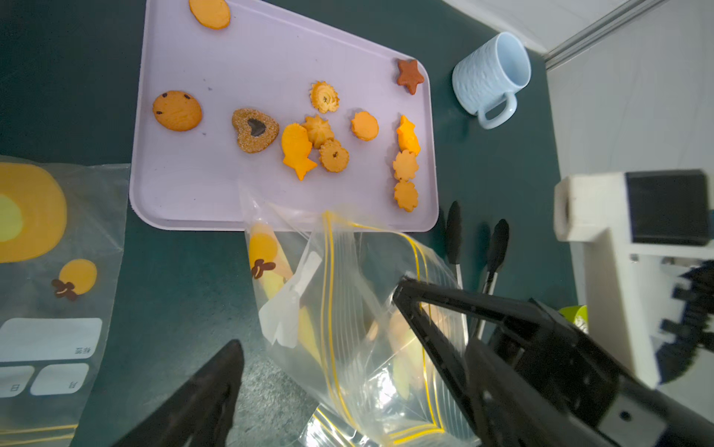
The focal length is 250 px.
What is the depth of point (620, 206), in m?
0.112
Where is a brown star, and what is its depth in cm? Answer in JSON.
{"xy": [410, 76], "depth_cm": 39.5}
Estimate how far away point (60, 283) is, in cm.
20.8
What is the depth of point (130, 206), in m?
0.239
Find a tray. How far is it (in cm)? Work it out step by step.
Pixel: (254, 64)
Edges: (136, 114), (431, 116)
Apparent size = sqrt((431 - 136)^2 + (116 - 114)^2) = 295 px
Physical size: about 38.9 cm
Depth = focal length * physical size / apparent size = 250 * 38.9 / 295 = 33.0 cm
